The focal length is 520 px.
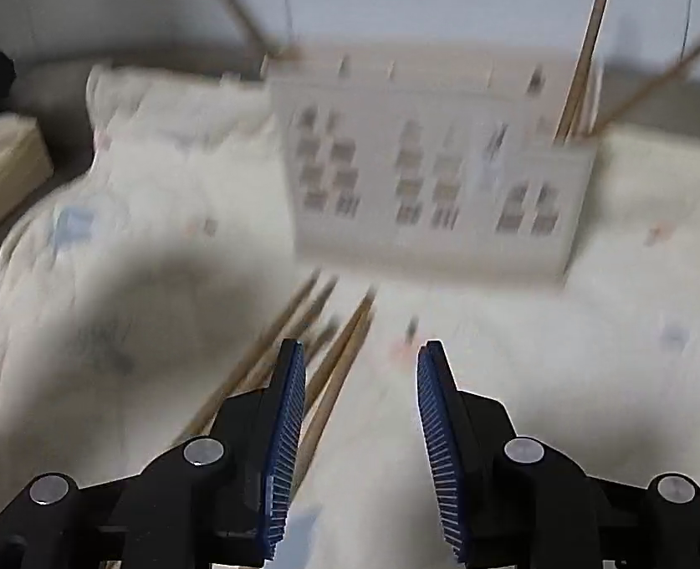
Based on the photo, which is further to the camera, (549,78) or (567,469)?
(549,78)

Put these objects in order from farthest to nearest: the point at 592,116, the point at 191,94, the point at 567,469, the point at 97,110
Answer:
1. the point at 97,110
2. the point at 191,94
3. the point at 592,116
4. the point at 567,469

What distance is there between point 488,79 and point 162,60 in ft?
0.97

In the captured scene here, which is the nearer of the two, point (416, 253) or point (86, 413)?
point (86, 413)

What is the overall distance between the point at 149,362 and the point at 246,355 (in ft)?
0.21

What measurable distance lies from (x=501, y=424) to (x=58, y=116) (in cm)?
57.7

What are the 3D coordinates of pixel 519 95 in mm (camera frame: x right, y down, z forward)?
(86, -93, 236)

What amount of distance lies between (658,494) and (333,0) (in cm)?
40.6

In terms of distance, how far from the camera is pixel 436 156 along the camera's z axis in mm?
273

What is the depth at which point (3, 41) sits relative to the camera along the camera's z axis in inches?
18.66

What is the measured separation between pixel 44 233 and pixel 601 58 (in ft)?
1.57

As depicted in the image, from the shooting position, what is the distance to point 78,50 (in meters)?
0.46

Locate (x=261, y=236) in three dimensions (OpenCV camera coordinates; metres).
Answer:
(-0.067, -0.036, 0.385)

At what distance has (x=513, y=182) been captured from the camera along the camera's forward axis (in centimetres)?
27.5

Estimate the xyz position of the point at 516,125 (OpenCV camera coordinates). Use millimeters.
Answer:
(87, -81, 249)

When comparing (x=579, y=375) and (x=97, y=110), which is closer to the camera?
(x=579, y=375)

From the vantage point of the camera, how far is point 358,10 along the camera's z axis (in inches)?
14.58

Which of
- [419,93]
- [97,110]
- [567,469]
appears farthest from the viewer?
[97,110]

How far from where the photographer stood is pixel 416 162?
11.01 inches

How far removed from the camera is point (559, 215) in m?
0.29

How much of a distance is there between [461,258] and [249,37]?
27.1cm

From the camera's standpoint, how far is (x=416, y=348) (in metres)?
0.30

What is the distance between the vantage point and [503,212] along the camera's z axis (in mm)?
290
